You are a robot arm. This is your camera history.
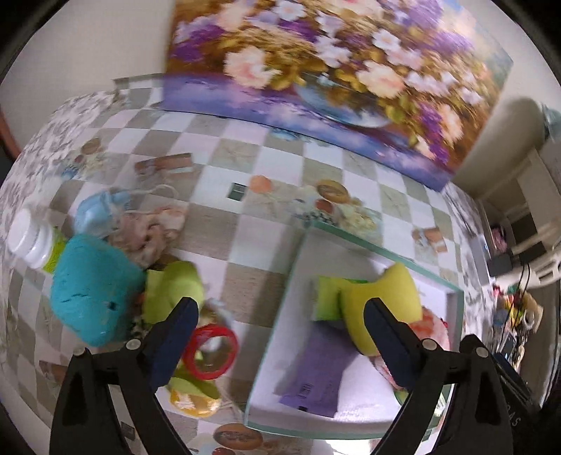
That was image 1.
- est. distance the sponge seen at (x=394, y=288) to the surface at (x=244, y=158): 0.26m
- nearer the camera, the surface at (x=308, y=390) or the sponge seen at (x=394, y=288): the surface at (x=308, y=390)
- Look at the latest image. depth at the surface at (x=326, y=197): 0.29m
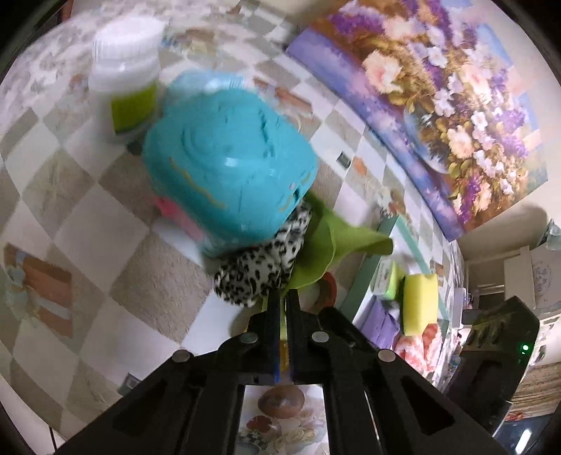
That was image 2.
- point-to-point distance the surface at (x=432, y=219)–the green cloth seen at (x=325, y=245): 0.43m
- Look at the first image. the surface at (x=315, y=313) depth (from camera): 0.21m
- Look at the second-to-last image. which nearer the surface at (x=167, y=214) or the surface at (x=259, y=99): the surface at (x=167, y=214)
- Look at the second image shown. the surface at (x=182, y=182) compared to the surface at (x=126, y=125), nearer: the surface at (x=182, y=182)
